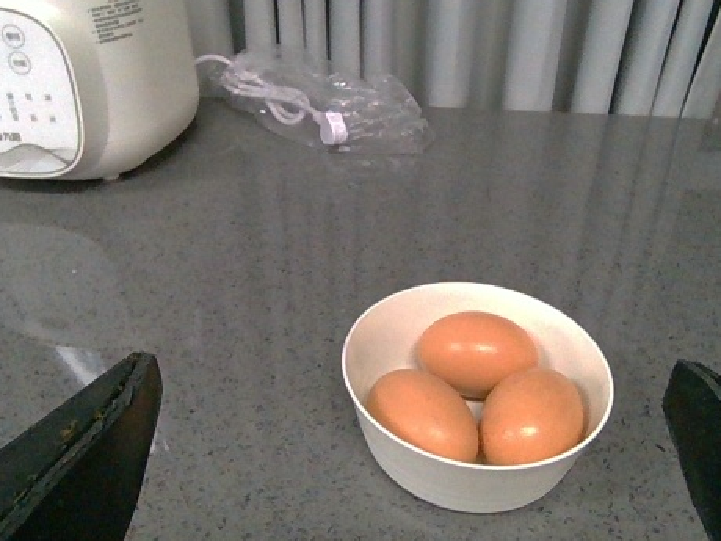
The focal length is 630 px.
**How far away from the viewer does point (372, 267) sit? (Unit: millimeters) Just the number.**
429

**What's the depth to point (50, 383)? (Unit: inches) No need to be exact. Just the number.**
13

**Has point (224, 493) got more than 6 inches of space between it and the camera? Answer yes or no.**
yes

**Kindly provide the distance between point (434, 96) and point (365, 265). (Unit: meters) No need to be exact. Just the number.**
0.35

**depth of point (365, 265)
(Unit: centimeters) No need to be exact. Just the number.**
43

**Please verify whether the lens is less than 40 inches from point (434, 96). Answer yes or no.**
yes

